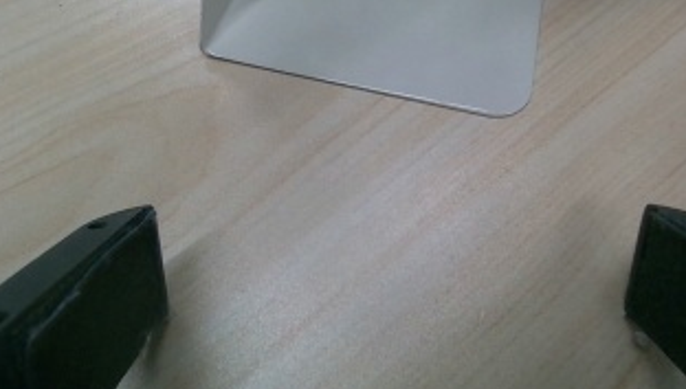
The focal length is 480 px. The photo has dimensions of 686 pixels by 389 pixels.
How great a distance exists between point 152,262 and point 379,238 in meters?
0.047

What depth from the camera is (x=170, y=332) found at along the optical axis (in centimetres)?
9.6

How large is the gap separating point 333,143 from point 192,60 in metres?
0.046

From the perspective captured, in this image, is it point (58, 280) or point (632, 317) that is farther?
point (632, 317)

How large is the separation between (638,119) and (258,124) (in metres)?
0.095

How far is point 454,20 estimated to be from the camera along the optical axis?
0.437 feet

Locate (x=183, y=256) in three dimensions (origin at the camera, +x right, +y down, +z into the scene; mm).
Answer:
(-34, 13, 103)

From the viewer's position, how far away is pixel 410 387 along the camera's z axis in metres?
0.091

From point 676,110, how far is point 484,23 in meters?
0.054

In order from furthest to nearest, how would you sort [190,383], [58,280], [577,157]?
[577,157], [190,383], [58,280]

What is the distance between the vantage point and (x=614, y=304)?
0.098 m

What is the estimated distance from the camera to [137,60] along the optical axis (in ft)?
0.417

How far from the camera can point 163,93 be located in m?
0.122

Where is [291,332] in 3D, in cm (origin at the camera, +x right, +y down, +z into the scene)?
(-1.0, 2.8, 9.6)

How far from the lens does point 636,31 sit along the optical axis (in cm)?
13.2

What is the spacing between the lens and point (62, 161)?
114 millimetres

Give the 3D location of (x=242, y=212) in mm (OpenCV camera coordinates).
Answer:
(-22, 4, 108)

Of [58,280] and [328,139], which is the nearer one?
[58,280]

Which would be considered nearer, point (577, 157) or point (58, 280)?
point (58, 280)

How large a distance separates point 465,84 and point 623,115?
40 millimetres

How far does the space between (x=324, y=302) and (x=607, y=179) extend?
7.2cm

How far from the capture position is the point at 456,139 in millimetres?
116

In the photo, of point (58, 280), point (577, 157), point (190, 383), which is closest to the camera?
point (58, 280)
